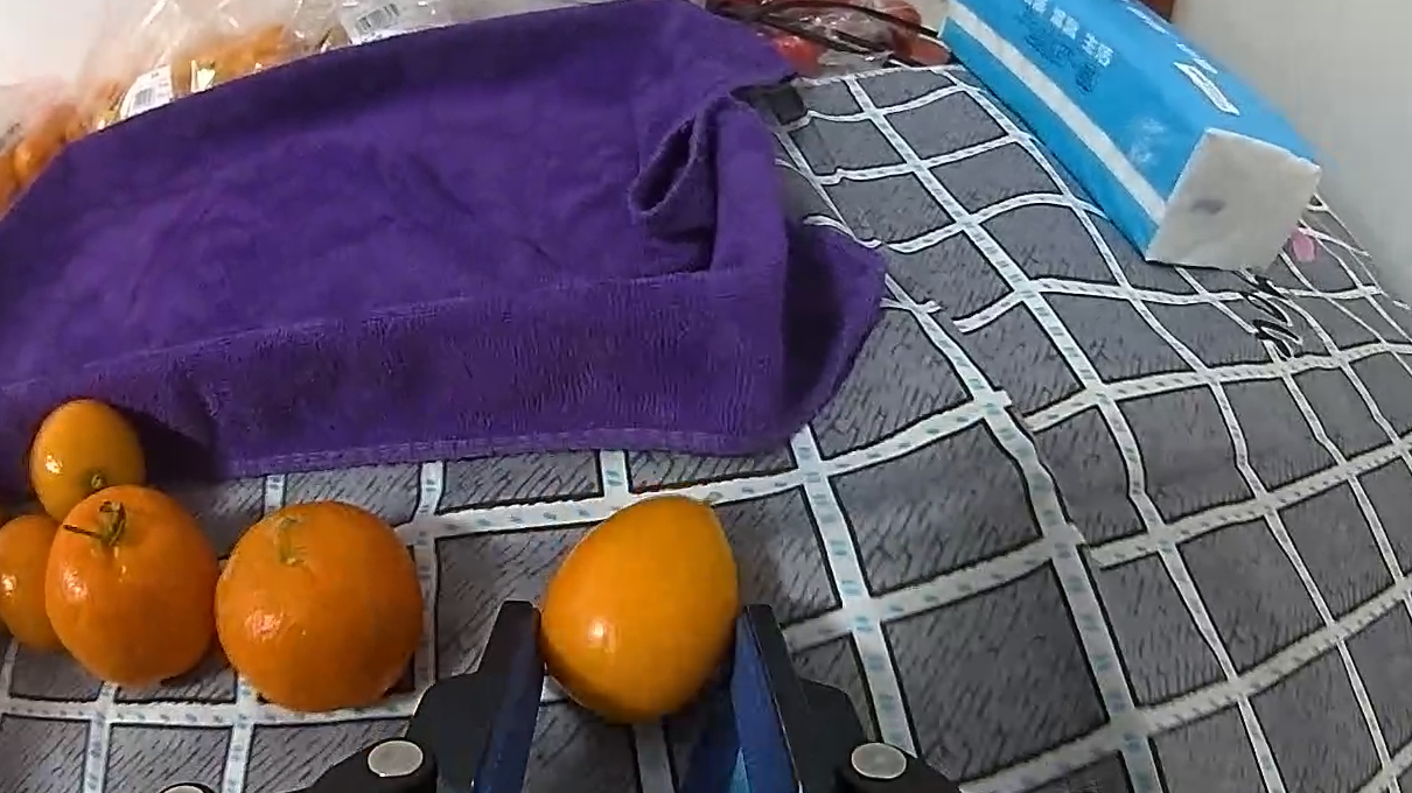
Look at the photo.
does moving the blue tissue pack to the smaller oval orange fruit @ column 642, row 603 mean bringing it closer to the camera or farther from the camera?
Closer
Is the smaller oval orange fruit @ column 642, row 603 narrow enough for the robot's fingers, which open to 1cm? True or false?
False
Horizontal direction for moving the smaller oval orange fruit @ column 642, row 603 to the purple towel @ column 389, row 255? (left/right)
Left
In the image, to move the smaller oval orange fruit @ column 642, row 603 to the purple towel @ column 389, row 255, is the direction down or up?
Up
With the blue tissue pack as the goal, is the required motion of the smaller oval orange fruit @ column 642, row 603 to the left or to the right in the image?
Right
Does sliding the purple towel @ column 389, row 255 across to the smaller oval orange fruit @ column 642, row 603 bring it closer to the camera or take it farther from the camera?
Closer
